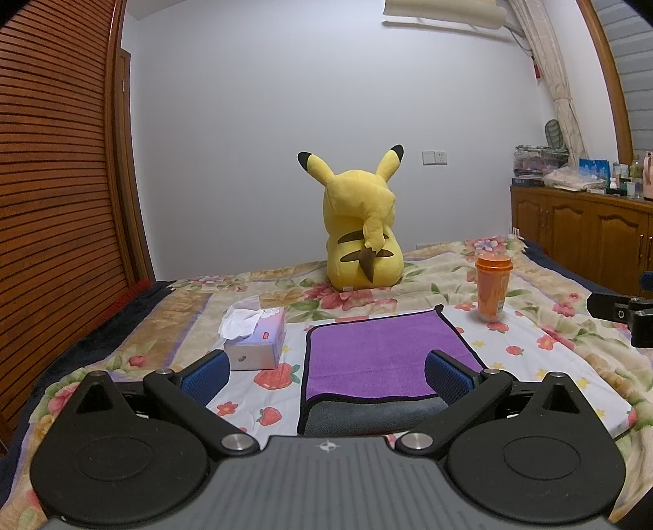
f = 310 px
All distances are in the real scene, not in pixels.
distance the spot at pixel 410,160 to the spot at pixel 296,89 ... 0.85m
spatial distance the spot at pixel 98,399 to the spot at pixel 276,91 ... 1.98m
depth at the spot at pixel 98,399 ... 0.07m
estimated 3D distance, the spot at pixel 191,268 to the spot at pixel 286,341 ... 1.58m
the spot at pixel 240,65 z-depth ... 1.52m
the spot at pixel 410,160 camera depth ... 1.78m
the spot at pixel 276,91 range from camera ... 1.60m
